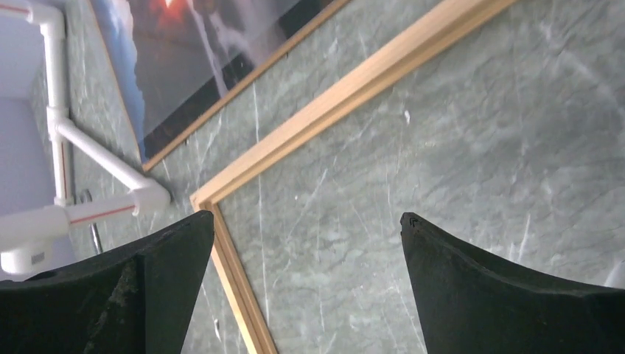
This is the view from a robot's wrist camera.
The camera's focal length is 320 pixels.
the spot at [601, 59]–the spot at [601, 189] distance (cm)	6.9
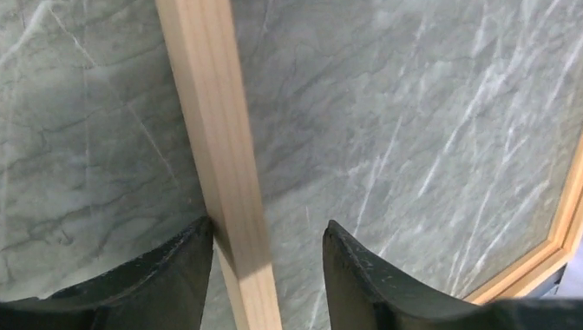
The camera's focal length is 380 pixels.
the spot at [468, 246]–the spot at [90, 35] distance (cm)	27.8
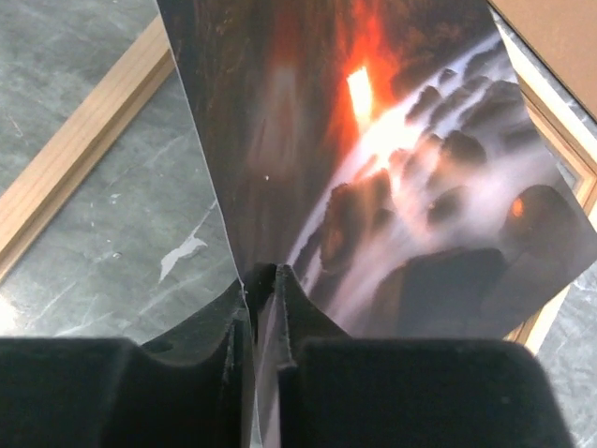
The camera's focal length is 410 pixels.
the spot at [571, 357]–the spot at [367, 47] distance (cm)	30.9
